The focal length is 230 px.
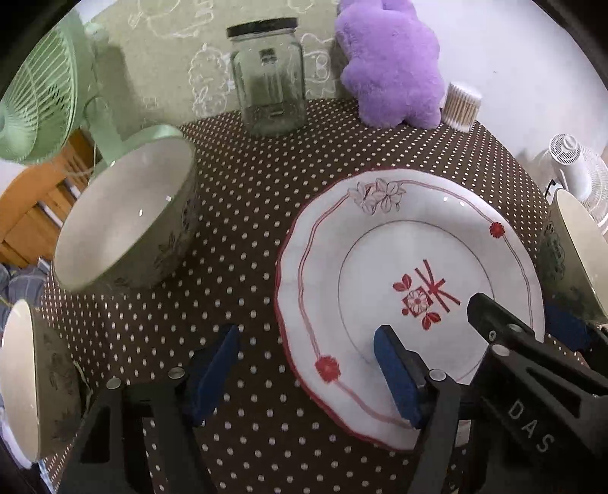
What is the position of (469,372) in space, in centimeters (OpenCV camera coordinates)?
(9.5, 6.3, 10.1)

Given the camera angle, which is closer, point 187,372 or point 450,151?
point 187,372

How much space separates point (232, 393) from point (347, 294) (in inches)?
3.44

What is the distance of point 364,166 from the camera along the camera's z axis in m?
0.200

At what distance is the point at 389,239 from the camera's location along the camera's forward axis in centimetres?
14.9

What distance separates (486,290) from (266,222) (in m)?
0.168

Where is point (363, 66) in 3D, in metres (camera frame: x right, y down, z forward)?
(0.063, -0.219, 0.185)

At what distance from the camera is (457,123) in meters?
0.243

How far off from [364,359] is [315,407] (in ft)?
0.122

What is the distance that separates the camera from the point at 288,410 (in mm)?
108

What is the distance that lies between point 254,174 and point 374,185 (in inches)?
4.41

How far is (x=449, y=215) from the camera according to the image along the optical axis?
5.68 inches

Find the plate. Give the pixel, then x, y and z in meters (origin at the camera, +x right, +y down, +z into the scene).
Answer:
[380, 266], at (0.046, 0.001, 0.140)

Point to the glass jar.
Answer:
(269,76)

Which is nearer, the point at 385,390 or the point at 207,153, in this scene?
the point at 385,390

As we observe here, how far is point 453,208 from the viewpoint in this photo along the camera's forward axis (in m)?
0.142

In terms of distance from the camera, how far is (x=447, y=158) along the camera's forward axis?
211 mm

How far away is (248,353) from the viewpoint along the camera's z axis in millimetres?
125

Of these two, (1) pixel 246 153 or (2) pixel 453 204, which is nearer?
(2) pixel 453 204
